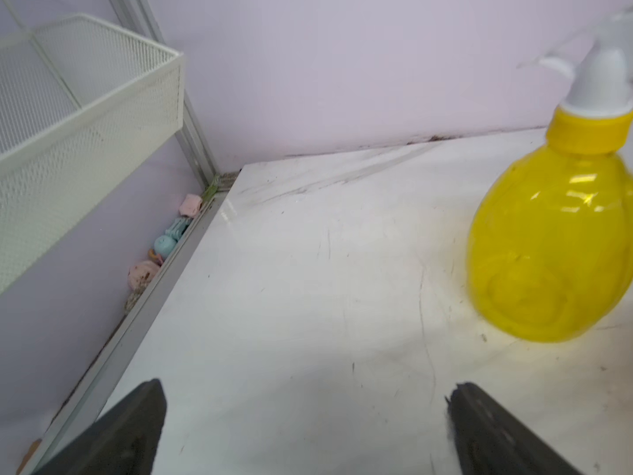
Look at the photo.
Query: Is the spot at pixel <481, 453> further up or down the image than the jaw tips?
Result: down
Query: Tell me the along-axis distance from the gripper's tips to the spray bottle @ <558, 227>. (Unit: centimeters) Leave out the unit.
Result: 7.8
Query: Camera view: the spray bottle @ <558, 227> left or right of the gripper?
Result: right
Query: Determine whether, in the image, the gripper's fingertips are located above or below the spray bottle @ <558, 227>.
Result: below
